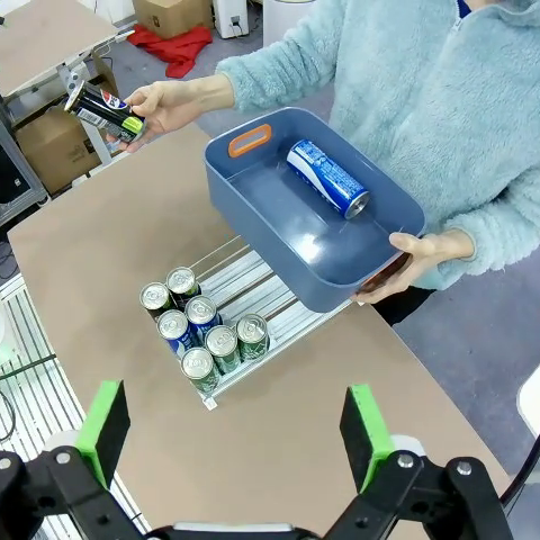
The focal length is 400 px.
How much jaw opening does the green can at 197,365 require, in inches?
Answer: ~2.0 inches.
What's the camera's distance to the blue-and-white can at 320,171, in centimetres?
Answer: ~56.7 centimetres.
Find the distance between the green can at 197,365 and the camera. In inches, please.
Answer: ~24.6 inches.
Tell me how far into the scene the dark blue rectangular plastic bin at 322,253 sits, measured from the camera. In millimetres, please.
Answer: ~571 millimetres.
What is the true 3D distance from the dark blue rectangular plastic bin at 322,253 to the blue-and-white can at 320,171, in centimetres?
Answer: ~12.1 centimetres.
